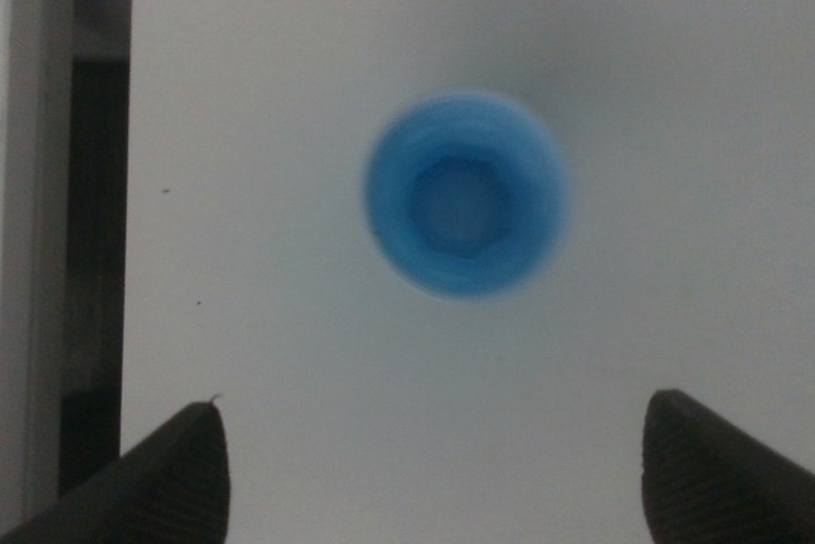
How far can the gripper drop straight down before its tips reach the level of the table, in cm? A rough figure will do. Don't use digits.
Nineteen centimetres
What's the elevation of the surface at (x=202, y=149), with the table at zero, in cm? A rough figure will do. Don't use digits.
Zero centimetres
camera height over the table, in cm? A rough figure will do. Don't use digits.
Thirty-one centimetres
